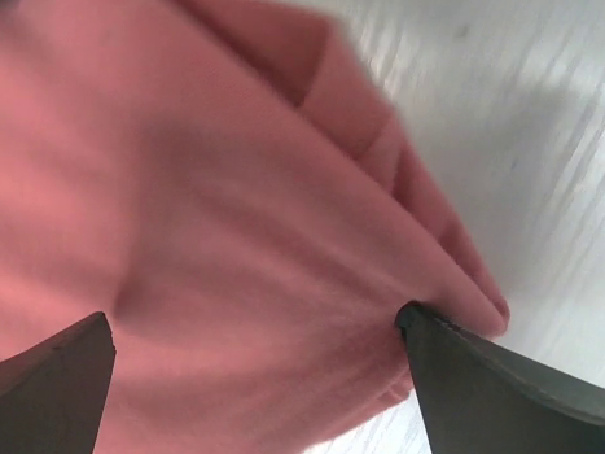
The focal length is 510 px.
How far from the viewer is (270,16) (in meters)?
0.142

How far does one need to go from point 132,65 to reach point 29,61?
0.037 meters

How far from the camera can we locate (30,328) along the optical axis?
0.192 m

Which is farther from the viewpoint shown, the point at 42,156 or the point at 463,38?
the point at 42,156

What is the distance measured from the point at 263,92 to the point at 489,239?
0.076 metres

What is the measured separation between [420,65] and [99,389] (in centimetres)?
12.0

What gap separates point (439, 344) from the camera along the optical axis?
0.124m

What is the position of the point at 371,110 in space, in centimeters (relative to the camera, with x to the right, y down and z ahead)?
(1.9, -3.2, 14.5)

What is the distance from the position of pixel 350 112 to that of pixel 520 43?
4.5 cm

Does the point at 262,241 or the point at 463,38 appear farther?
the point at 262,241

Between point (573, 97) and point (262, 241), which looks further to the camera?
point (262, 241)

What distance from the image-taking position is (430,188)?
14.5 cm

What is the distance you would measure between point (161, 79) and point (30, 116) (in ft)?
0.168

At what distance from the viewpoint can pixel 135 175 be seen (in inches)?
6.47

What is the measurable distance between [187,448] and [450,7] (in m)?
0.176

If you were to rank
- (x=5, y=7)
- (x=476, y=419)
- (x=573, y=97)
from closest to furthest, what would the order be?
(x=476, y=419), (x=573, y=97), (x=5, y=7)

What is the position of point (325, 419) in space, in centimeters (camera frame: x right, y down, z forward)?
(0.8, 6.8, 17.5)

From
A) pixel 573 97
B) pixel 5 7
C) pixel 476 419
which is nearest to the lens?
pixel 476 419

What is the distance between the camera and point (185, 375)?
0.182 meters

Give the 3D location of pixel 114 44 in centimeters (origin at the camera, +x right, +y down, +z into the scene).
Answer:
(-5.7, -5.6, 15.3)

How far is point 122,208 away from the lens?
6.63 inches

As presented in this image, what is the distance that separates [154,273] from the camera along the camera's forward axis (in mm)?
172

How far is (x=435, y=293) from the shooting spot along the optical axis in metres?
0.149
